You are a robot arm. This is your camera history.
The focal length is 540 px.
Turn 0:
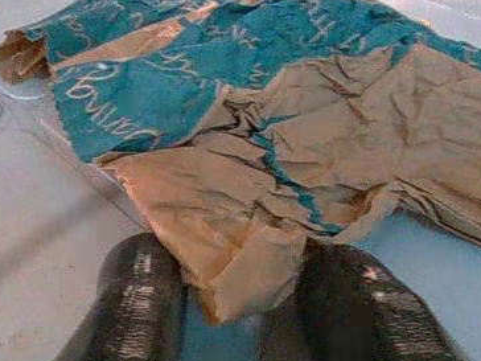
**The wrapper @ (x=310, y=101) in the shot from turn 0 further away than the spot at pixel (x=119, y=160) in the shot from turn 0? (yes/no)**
yes

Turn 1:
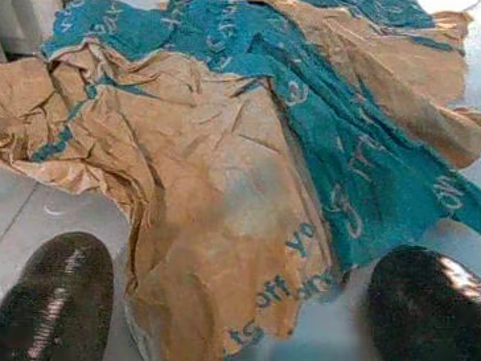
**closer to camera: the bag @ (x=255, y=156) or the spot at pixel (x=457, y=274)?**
the spot at pixel (x=457, y=274)

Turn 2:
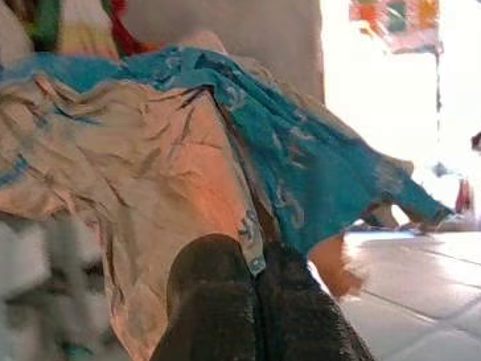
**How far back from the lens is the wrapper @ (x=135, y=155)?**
13.4 centimeters

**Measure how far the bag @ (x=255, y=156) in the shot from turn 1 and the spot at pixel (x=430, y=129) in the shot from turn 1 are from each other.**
4.6 centimeters

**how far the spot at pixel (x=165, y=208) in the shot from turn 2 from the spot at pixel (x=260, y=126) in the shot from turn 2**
2.9 centimeters

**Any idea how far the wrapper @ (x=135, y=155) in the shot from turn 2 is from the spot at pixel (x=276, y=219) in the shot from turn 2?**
4.0 centimeters

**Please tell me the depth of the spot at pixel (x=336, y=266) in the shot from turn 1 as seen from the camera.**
10.7 centimeters

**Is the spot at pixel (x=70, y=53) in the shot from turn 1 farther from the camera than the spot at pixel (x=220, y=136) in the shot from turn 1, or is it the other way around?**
the spot at pixel (x=70, y=53) in the shot from turn 1

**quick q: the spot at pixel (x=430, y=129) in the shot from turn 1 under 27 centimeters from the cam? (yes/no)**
yes

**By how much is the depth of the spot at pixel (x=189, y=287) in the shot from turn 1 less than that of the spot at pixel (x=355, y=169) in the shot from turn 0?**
3.3 centimeters

